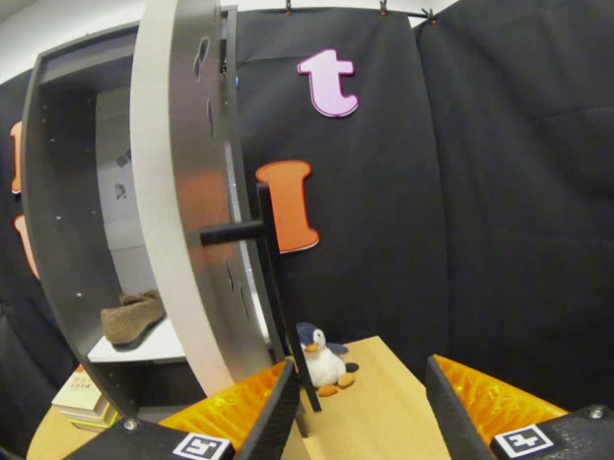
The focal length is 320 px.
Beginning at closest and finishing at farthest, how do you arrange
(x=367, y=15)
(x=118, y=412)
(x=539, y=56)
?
(x=118, y=412), (x=539, y=56), (x=367, y=15)

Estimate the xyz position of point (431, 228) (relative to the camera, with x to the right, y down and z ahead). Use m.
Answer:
(0.397, -0.007, 0.985)

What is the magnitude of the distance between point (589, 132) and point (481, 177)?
411 millimetres

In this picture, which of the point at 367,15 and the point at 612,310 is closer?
the point at 612,310

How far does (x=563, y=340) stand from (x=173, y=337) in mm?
970

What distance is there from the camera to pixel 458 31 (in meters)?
0.805

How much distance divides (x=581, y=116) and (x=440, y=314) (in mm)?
876

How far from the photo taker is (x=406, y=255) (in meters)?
0.981

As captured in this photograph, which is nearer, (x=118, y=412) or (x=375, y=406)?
(x=118, y=412)

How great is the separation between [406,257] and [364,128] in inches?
18.79

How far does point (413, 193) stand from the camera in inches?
37.55

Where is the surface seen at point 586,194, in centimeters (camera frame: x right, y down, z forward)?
(66.7, -10.1, 55.9)

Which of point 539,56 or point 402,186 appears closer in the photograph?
point 539,56

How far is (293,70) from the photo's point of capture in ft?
2.762

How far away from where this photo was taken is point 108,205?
665mm

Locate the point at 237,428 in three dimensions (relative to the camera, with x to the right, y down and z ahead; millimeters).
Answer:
(-27, 77, 89)

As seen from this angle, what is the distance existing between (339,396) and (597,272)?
730mm

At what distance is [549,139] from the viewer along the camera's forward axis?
632 mm

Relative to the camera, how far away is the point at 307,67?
0.842 m

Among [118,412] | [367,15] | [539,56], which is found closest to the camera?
[118,412]

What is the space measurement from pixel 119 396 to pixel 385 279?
2.728ft

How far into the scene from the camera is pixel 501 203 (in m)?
0.832

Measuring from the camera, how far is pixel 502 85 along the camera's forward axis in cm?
72.9
